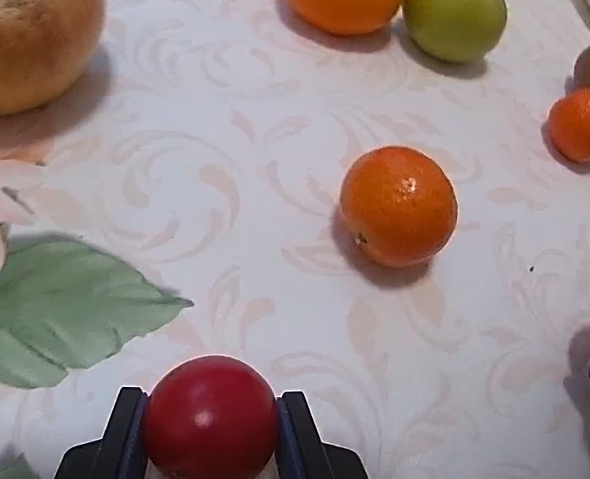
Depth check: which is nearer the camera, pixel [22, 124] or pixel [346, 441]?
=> pixel [346, 441]
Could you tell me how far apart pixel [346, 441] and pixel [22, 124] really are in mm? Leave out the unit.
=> 153
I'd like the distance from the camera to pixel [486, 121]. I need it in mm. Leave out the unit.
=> 221
